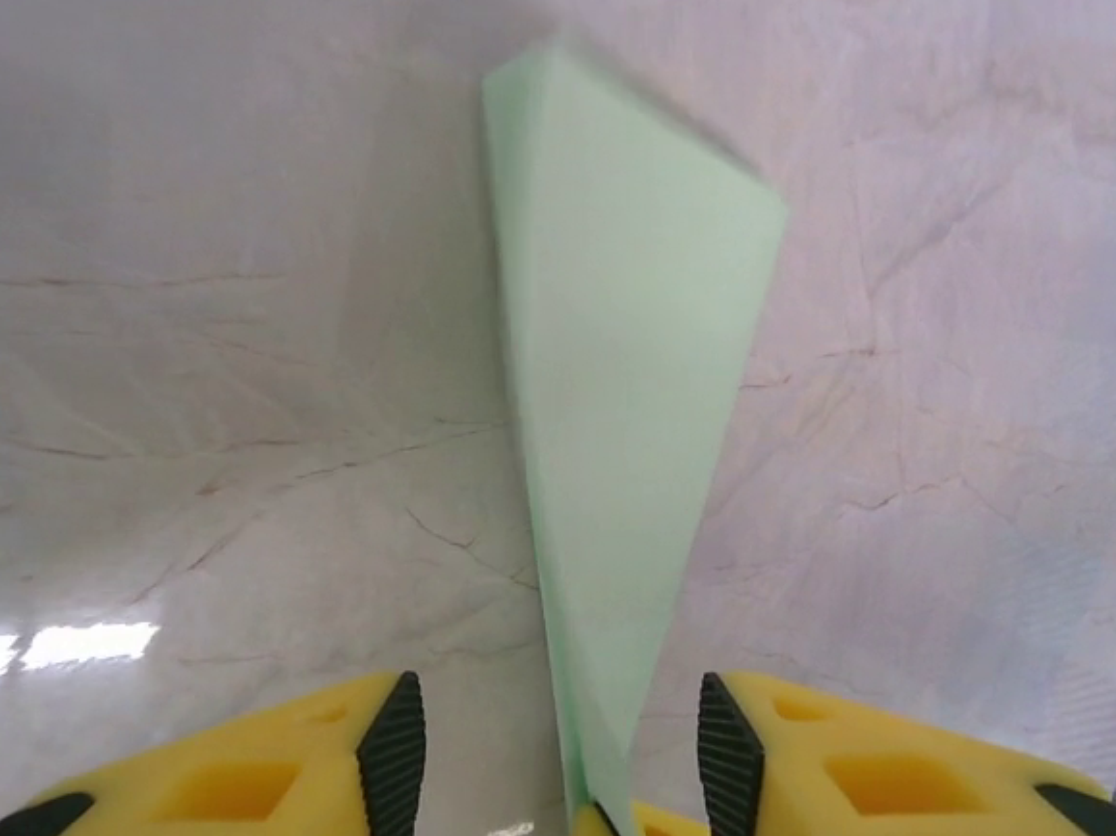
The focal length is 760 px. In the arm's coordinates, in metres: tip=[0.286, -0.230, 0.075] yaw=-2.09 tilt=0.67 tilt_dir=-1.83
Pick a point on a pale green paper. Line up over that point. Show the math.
Pale green paper: pixel (638, 239)
Where the gripper would land: (369, 553)
Gap right in the image ≈ 0.060 m
Gap up in the image ≈ 0.053 m
Image right, in the arm's axes = (cos(yaw), sin(yaw)) = (cos(-2.09), sin(-2.09)) = (-0.496, -0.868)
Image up, in the arm's axes = (-sin(yaw), cos(yaw)) = (0.868, -0.496)
Move = gap right × image right + gap up × image up = 0.060 × (-0.496, -0.868) + 0.053 × (0.868, -0.496) = (0.016, -0.078) m
Goal = tip + move = (0.286, -0.230) + (0.016, -0.078) = (0.302, -0.308) m
Length of the move = √(0.016² + (-0.078)²) = 0.080 m
Lined up to begin with (within 0.02 m)? 0.080 ≥ 0.02, so no
